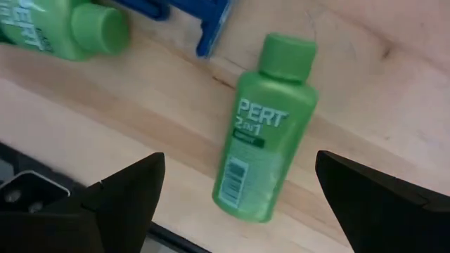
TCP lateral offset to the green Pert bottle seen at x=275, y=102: Right: 0.5 in
